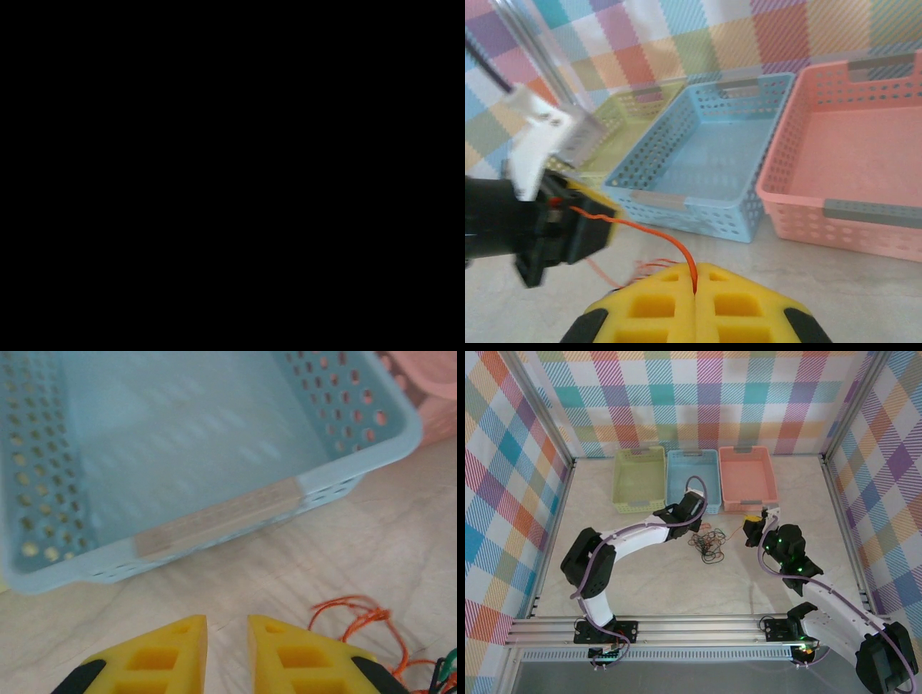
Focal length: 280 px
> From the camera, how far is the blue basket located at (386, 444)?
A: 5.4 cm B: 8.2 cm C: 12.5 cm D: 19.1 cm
C: 12.5 cm
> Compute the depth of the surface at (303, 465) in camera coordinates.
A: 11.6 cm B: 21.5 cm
B: 21.5 cm
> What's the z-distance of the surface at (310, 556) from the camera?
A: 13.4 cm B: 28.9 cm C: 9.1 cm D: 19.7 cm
D: 19.7 cm
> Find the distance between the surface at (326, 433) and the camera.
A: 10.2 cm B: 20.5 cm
B: 20.5 cm
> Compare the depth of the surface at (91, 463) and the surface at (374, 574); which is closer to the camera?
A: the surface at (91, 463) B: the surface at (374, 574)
B: the surface at (374, 574)
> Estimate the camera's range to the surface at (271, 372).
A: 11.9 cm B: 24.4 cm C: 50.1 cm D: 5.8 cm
B: 24.4 cm
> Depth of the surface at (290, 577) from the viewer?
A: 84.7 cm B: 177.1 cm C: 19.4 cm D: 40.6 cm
C: 19.4 cm
